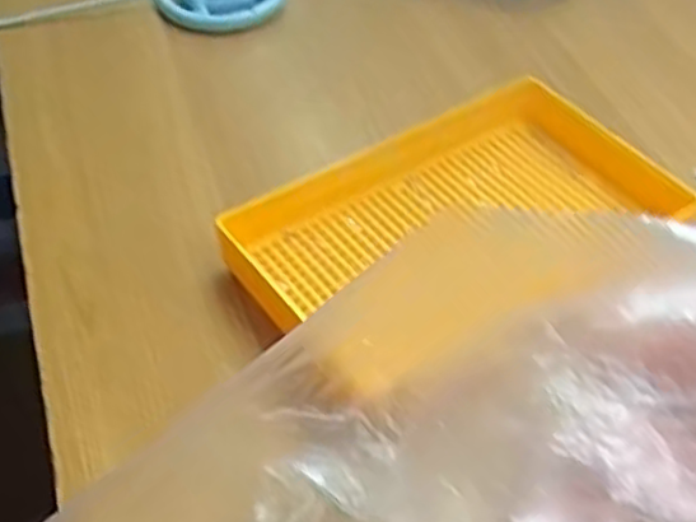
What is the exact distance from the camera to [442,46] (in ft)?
2.364

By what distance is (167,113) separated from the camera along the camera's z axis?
61.9cm

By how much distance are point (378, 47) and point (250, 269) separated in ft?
0.873

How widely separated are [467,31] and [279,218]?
30.0cm

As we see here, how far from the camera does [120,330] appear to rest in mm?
492

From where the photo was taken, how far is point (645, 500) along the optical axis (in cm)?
33.6

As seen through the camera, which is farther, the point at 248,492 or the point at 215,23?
the point at 215,23

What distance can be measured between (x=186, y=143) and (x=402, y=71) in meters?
0.190

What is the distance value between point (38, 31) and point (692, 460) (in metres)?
0.567

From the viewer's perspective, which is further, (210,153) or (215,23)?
(215,23)

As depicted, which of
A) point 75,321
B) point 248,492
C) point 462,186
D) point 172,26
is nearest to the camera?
point 248,492

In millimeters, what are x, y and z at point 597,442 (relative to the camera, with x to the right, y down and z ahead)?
(98, 72, 345)

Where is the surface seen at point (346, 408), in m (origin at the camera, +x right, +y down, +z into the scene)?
(-0.001, 0.063, 0.367)

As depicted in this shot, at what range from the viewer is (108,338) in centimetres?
48.9

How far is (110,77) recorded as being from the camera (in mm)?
627

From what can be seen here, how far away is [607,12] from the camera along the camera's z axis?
75.9cm

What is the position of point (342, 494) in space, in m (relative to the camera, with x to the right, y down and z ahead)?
(-0.002, 0.102, 0.374)

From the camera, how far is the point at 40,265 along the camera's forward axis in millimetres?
509

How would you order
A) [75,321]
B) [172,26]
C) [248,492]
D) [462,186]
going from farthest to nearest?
[172,26]
[462,186]
[75,321]
[248,492]

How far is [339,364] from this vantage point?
34.7 cm

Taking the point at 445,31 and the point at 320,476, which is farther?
the point at 445,31

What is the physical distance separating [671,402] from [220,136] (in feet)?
1.258

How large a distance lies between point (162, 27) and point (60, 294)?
28.9 centimetres
